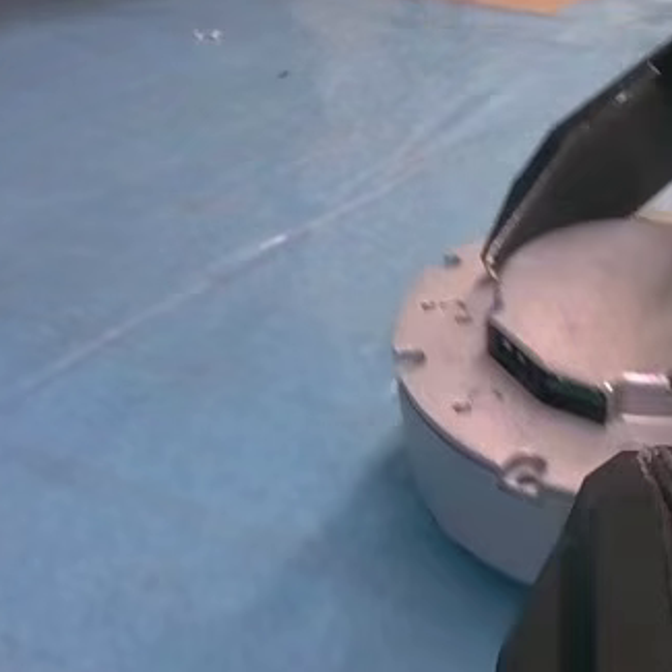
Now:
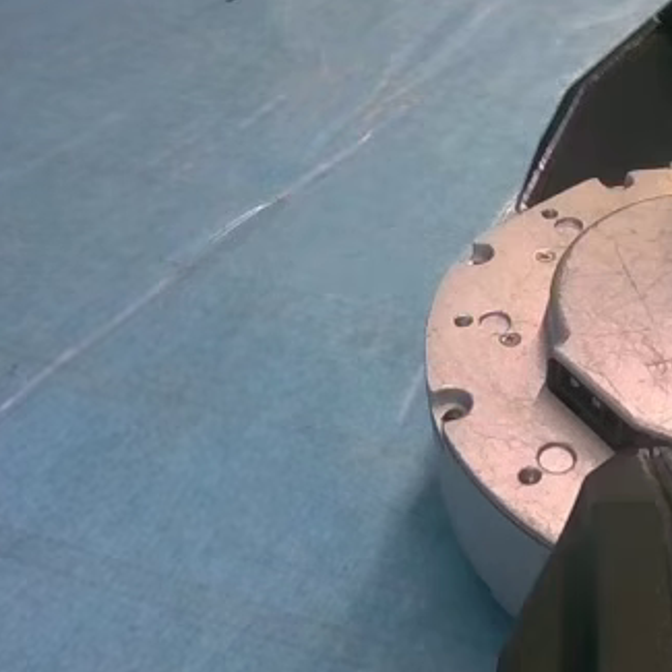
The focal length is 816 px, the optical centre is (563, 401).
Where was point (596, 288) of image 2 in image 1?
moved
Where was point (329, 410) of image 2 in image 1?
[327, 387]
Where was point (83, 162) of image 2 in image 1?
[143, 191]
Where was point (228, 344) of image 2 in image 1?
[248, 333]
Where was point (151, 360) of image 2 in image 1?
[183, 341]
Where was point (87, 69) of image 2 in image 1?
[154, 122]
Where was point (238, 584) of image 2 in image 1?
[234, 506]
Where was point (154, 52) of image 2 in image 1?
[212, 112]
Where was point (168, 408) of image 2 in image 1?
[192, 377]
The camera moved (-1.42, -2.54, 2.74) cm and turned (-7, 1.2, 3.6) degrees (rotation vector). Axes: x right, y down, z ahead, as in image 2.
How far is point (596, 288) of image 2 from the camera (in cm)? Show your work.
Same point in image 1: it moved, so can't triangulate
Estimated depth ≈ 12.5 cm
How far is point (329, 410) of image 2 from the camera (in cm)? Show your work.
Same point in image 1: (327, 387)
Lens distortion: small
With the camera's turn undone = (327, 387) rotated by (7, -1.2, -3.6) degrees = (303, 302)
Disparity in y = 302 - 410 = -108 px
Pixels from centre = 302 - 401 = -99 px
Depth = (focal length · move down - pixels from centre · move ahead) / disparity = (816 · (-2.54) - (-99) · 2.74) / (-108) = (-2072.64 - (-271.26)) / (-108) = -1801.38 / (-108) = 16.7 cm
